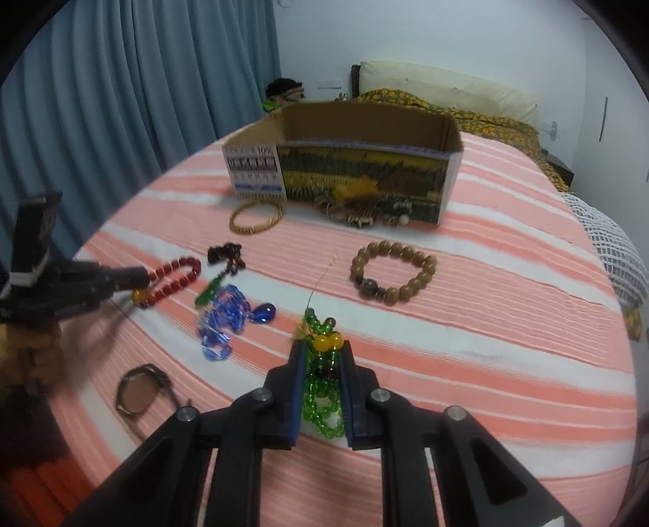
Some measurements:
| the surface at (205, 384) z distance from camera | 15.9 centimeters |
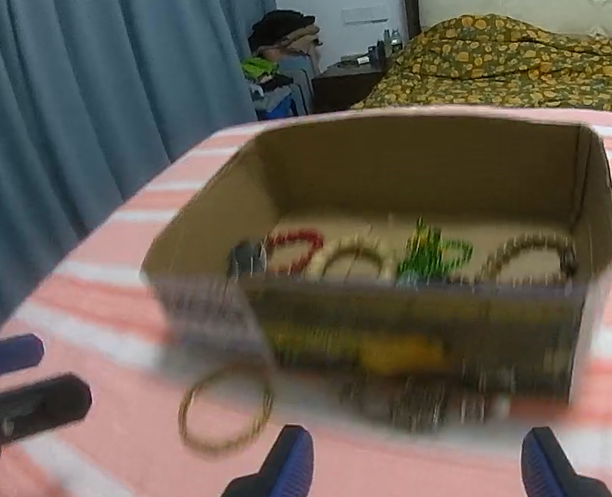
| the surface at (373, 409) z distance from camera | 25.7 centimeters |
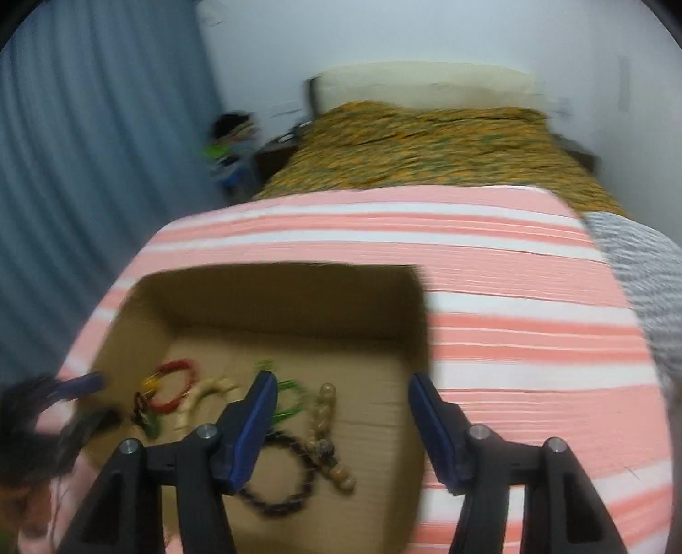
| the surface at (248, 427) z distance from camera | 7.8 centimeters |
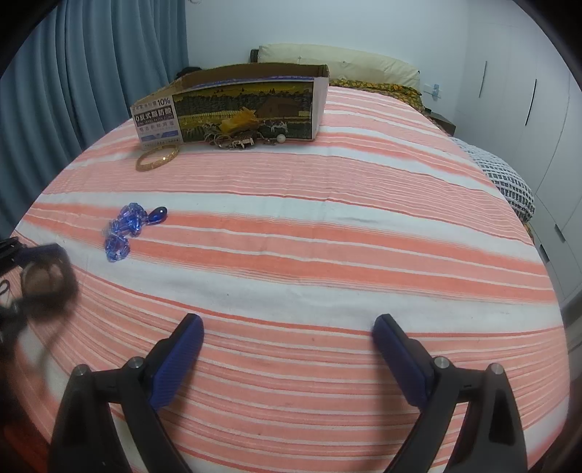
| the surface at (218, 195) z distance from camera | 19.0 centimeters |
